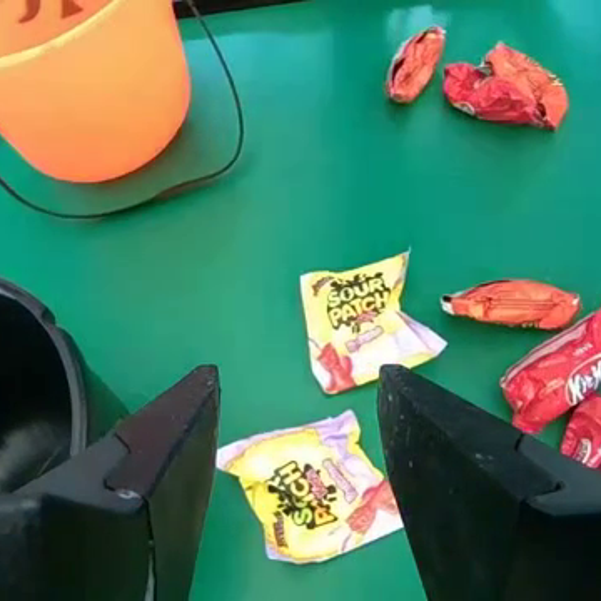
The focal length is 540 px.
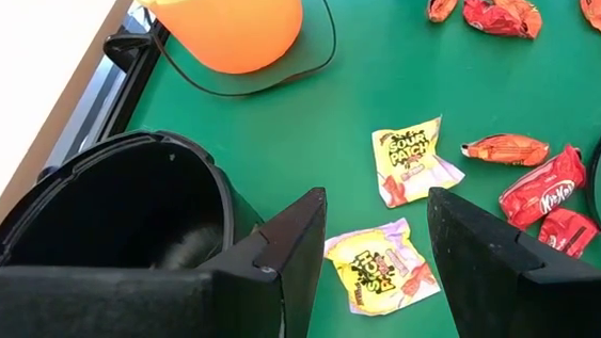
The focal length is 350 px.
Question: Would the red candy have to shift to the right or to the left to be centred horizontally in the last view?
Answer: Left.

